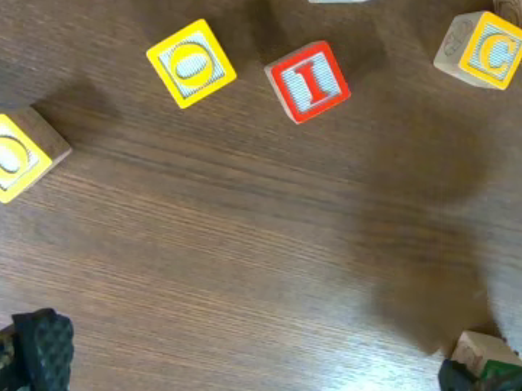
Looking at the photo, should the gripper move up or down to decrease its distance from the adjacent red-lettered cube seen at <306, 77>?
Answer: up
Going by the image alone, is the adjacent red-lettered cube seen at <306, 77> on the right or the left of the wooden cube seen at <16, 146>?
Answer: right
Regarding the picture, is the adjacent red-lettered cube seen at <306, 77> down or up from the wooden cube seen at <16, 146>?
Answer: up
